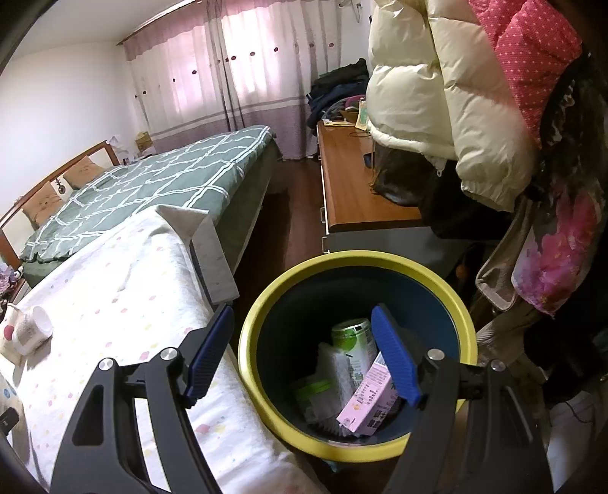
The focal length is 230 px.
What's the extra depth of the spot at (167, 149) beyond the spot at (497, 181)? Use centimeters. roughly 249.6 cm
Which is further into the scene, the spot at (379, 329) or the spot at (258, 377)? the spot at (258, 377)
the depth at the spot at (210, 233)? Use centimeters. roughly 44.0 cm
The spot at (197, 371) — depth? Use centimeters. roughly 6.7 cm
Need depth of the spot at (159, 165) from the camera. Use centimeters. roughly 155.0 cm
How far from the spot at (379, 329) is the spot at (258, 377)? Use centimeters. roughly 14.1 cm
I need the actual distance from the spot at (197, 371) to the spot at (159, 165), not the on-screen one. Use centimeters. roughly 198.4 cm
